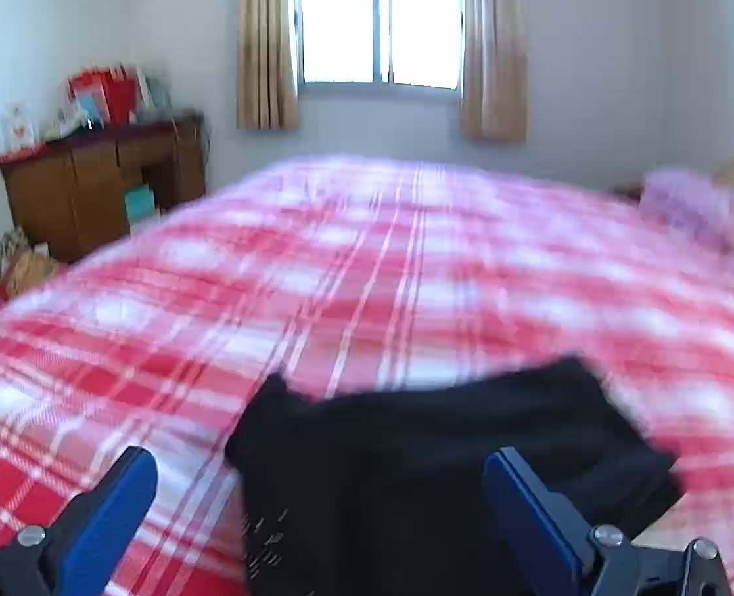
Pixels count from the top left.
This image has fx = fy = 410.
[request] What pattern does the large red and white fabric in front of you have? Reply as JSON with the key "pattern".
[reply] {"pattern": "plaid"}
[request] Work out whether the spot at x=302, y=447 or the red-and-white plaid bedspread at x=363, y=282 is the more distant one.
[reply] The red-and-white plaid bedspread at x=363, y=282.
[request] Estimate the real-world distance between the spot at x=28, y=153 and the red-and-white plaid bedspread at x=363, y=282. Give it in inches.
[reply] 68.6 in.
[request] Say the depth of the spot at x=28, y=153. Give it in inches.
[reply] 47.6 in.
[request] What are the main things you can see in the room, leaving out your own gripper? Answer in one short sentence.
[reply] I can see a bed, a black cloth, a wooden desk with items on it, a window and tan curtains.
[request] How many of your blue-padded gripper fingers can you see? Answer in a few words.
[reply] Two fingers
